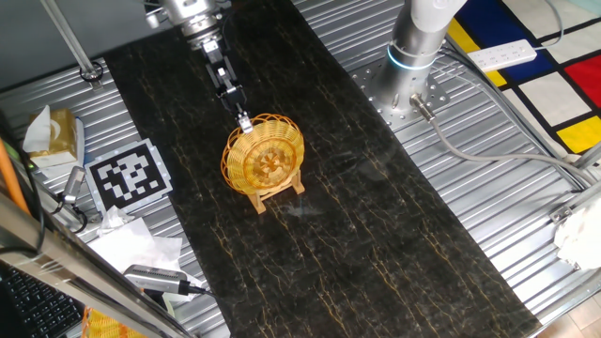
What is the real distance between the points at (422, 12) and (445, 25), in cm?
8.1
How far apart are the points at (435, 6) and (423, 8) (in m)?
0.023
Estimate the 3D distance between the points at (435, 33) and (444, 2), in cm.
9.2
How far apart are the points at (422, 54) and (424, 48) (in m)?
0.022
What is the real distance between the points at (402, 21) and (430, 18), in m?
0.080
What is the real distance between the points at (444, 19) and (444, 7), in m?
0.036
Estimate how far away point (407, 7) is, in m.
0.962
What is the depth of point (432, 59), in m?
1.066
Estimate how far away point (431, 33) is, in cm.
97.2
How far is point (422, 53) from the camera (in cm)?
102.9
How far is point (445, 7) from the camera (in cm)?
90.4
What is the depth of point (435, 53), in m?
1.051
